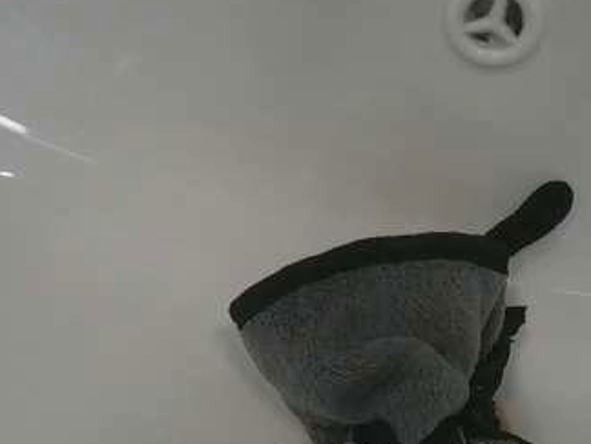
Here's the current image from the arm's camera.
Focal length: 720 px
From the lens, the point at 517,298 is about 0.238 meters away.
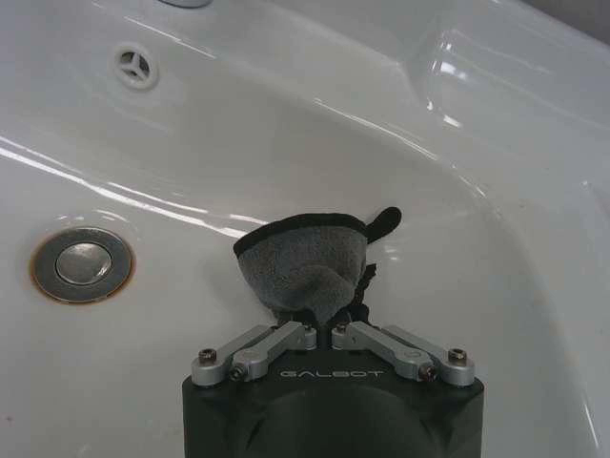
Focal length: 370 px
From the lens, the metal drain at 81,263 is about 0.245 meters away.
